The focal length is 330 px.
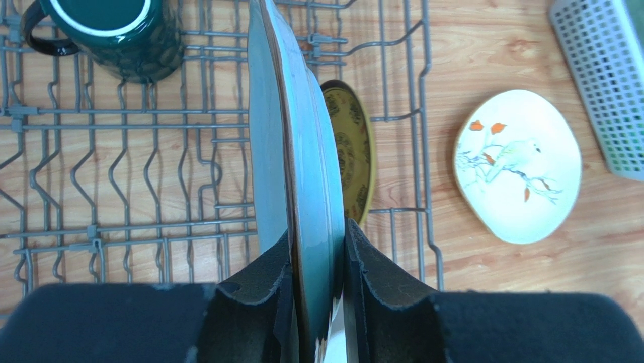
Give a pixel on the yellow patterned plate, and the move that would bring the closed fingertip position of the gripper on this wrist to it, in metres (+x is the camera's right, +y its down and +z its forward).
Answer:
(349, 155), offset (0.021, -0.045, 0.140)

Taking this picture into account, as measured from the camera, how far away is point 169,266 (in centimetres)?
33.6

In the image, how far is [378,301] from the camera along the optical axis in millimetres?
58

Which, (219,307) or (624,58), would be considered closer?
(219,307)

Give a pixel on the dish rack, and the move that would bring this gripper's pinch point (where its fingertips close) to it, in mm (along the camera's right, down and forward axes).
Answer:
[136, 227], offset (-192, 24, 178)

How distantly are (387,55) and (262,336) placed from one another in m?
0.41

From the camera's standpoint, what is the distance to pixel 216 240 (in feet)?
1.15

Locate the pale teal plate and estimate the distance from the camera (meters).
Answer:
(291, 151), 0.098 meters

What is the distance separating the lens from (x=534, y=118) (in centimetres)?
44.6

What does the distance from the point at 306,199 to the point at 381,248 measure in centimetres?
31.6

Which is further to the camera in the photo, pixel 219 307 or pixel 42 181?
pixel 42 181

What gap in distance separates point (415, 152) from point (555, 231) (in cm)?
25.1

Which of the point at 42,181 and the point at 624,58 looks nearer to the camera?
the point at 42,181

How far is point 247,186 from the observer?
36.1 centimetres

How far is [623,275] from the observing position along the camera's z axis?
498 millimetres

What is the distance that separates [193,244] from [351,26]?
0.31 m

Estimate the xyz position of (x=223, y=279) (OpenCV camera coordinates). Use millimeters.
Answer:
(-111, 102, 350)

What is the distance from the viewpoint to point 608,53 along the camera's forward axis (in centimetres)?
41.3

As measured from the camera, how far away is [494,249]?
17.33 inches

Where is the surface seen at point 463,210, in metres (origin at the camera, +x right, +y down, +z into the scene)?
(0.181, 0.034, 0.430)

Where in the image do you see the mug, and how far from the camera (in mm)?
(113, 31), 247 mm
